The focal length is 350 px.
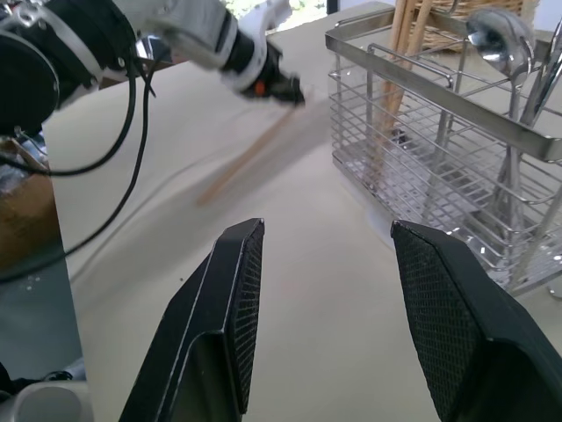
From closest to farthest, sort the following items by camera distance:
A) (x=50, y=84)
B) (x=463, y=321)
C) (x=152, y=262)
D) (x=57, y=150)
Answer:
(x=463, y=321)
(x=50, y=84)
(x=152, y=262)
(x=57, y=150)

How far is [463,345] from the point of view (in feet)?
0.20

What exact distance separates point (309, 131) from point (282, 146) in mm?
43

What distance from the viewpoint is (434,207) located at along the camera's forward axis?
9.93 inches

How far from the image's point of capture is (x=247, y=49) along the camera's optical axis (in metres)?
0.35

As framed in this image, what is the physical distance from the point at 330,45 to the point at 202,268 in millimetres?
256

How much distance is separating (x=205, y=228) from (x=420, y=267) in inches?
10.72

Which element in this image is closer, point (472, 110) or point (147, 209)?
point (472, 110)

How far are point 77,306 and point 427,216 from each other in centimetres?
28.9

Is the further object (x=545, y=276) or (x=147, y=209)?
(x=147, y=209)

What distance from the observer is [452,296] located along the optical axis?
0.209 feet

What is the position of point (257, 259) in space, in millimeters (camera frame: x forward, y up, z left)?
(84, -12, 5)

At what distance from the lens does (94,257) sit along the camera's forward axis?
0.32m

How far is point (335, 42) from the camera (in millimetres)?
267

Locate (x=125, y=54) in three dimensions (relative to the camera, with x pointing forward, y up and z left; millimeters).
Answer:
(268, 121, 118)

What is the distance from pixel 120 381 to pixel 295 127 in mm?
332

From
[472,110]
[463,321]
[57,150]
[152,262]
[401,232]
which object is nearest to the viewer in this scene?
[463,321]

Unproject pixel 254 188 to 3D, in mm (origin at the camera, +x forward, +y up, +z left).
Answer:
(366, 23, 24)

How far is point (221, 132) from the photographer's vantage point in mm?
459

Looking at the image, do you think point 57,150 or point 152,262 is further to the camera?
point 57,150

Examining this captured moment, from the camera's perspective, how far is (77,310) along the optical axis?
283 mm

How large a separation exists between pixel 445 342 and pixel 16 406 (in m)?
0.40

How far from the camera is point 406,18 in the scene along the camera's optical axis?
0.918 ft
